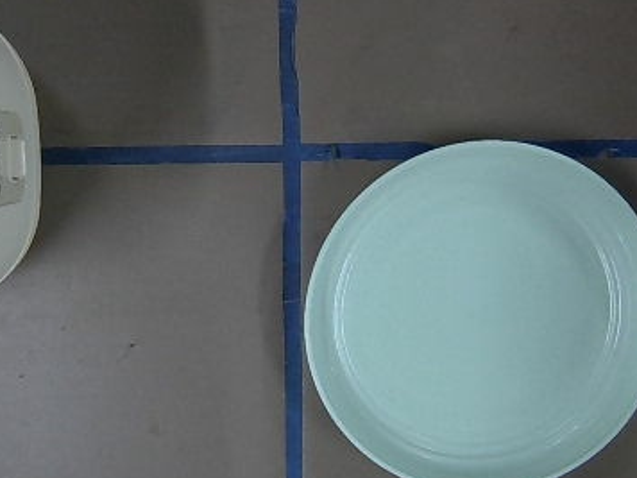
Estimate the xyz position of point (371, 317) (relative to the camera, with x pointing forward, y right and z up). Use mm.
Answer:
(475, 30, -45)

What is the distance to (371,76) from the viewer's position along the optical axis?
18.50 inches

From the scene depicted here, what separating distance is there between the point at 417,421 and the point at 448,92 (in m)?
0.191

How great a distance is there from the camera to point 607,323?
48.0 centimetres

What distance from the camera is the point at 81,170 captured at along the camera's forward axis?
0.473 m

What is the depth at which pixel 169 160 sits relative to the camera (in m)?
0.473

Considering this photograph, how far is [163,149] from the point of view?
472mm

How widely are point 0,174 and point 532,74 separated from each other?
288 mm

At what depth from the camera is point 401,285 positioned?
475 millimetres

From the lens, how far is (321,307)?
0.466 meters

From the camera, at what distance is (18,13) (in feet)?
1.516

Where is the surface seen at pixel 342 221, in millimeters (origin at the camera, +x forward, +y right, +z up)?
(454, 13, 10)

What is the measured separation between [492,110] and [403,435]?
0.641 ft

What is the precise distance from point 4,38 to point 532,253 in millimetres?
309

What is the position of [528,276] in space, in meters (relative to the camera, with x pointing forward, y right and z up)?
(0.478, 0.121, -0.022)

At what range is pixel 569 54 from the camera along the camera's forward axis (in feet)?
1.542

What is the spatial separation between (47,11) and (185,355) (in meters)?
0.209

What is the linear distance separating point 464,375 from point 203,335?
15.5cm
